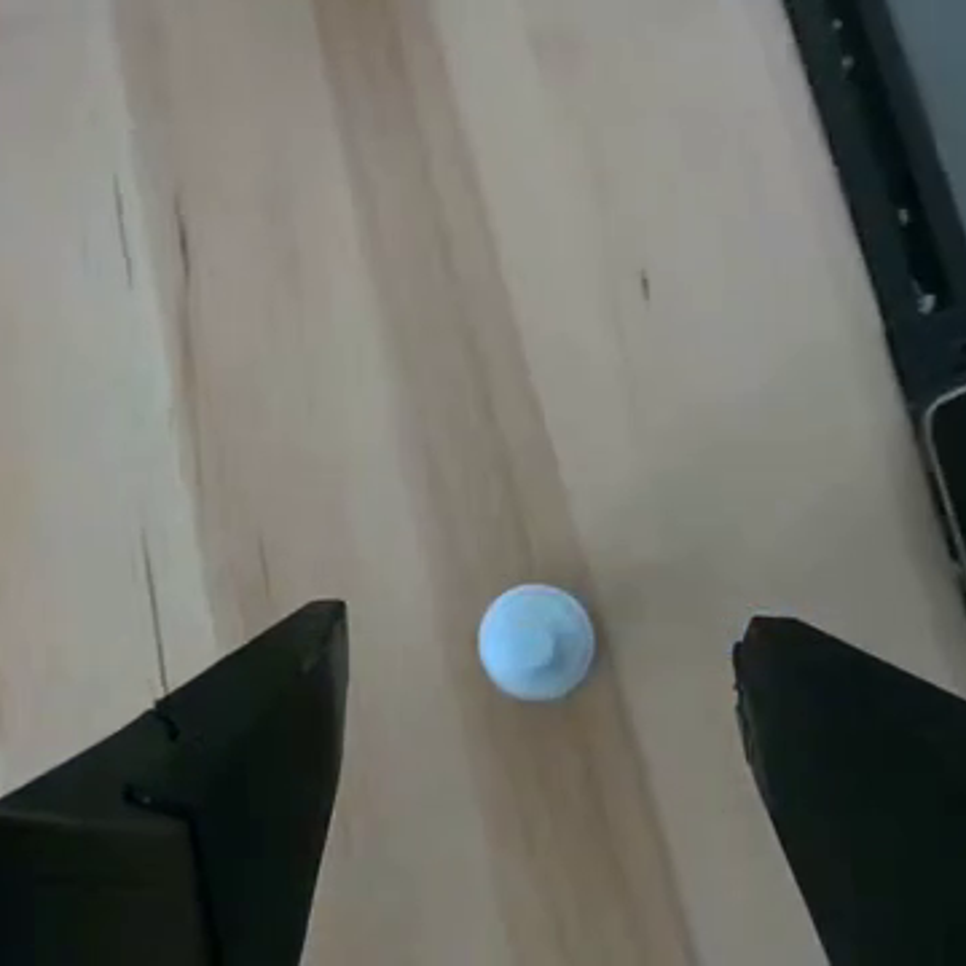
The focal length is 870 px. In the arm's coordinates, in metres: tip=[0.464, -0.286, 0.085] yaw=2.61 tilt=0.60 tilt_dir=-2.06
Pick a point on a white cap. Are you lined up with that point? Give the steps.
White cap: at (540, 645)
Going straight down, the gripper lands at: (543, 654)
Gap right in the picture ≈ -0.001 m
Gap up in the picture ≈ 0.002 m
Picture right, in the arm's axes = (cos(yaw), sin(yaw)) = (cos(2.61), sin(2.61)) = (-0.862, 0.507)
Picture up, in the arm's axes = (-sin(yaw), cos(yaw)) = (-0.507, -0.862)
Move = gap right * picture right + gap up * picture up = -0.001 * (-0.862, 0.507) + 0.002 * (-0.507, -0.862) = (0.000, -0.002) m
New position = tip + move = (0.464, -0.286) + (0.000, -0.002) = (0.464, -0.288) m
Length of the move = sqrt(0.000^2 + (-0.002)^2) = 0.002 m
Lined up (within 0.02 m)? 0.002 < 0.02, so yes
